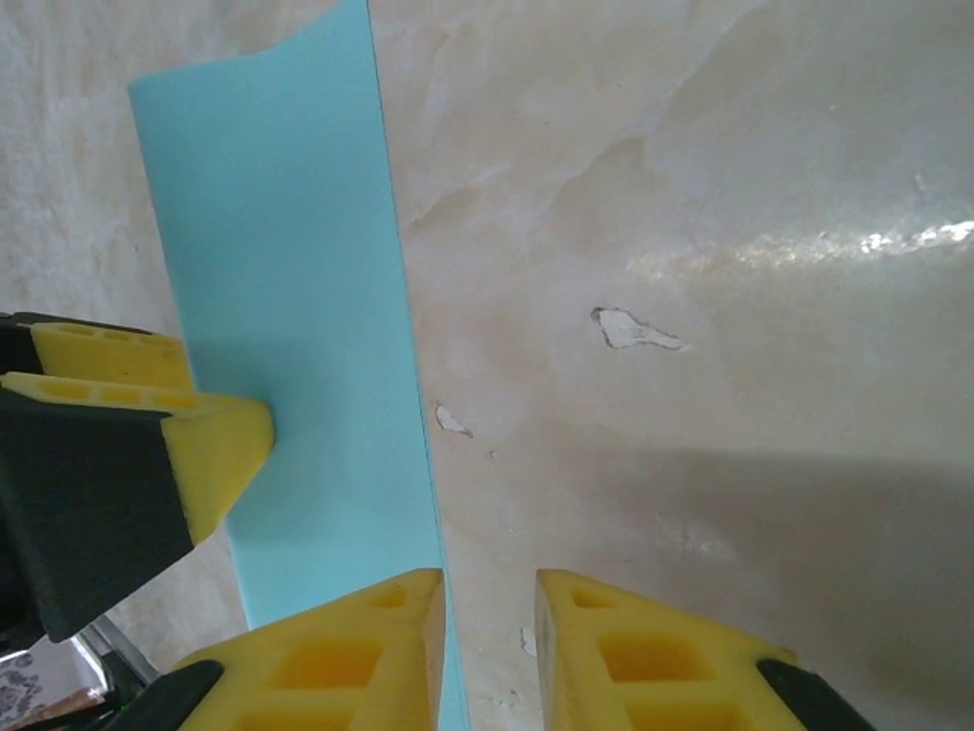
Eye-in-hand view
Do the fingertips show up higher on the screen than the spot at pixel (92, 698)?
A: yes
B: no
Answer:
A
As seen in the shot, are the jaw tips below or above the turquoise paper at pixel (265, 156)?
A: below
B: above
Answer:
A
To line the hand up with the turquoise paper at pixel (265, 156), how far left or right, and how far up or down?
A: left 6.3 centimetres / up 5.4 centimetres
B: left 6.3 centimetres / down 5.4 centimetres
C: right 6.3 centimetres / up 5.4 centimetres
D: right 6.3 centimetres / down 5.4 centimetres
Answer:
A
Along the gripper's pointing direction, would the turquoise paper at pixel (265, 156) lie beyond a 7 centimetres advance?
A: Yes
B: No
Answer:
A
